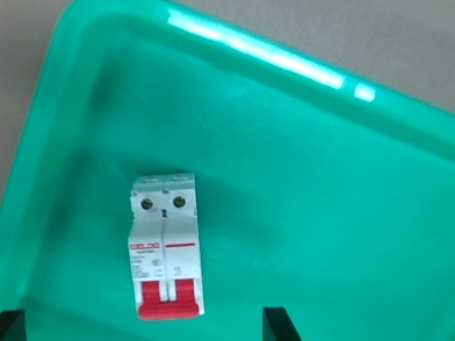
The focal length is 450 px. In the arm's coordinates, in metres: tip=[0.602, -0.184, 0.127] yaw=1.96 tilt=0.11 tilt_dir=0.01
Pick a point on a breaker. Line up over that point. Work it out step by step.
Breaker: at (167, 247)
Spot straight below the gripper: (156, 245)
Gap right in the picture ≈ 0.006 m
Gap up in the picture ≈ -0.001 m
Picture right, in the arm's axes = (cos(yaw), sin(yaw)) = (cos(1.96), sin(1.96)) = (-0.379, 0.925)
Picture up, in the arm's axes = (-sin(yaw), cos(yaw)) = (-0.925, -0.379)
Move = gap right × picture right + gap up × picture up = 0.006 × (-0.379, 0.925) + (-0.001) × (-0.925, -0.379) = (-0.001, 0.006) m
Target = tip + move = (0.602, -0.184) + (-0.001, 0.006) = (0.601, -0.178) m
Length of the move = √((-0.001)² + 0.006²) = 0.006 m
Lined up already (within 0.02 m)? 0.006 < 0.02, so yes
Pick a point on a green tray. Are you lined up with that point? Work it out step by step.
Green tray: at (356, 226)
Spot straight below the gripper: (156, 245)
Gap right in the picture ≈ 0.126 m
Gap up in the picture ≈ -0.014 m, ignoring height (the point only appears above the landing spot because of the viewpoint)
Picture right, in the arm's axes = (cos(yaw), sin(yaw)) = (cos(1.96), sin(1.96)) = (-0.379, 0.925)
Picture up, in the arm's axes = (-sin(yaw), cos(yaw)) = (-0.925, -0.379)
Move = gap right × picture right + gap up × picture up = 0.126 × (-0.379, 0.925) + (-0.014) × (-0.925, -0.379) = (-0.035, 0.122) m
Target = tip + move = (0.602, -0.184) + (-0.035, 0.122) = (0.567, -0.062) m
Length of the move = √((-0.035)² + 0.122²) = 0.127 m
Lined up (within 0.02 m)? 0.127 ≥ 0.02, so no
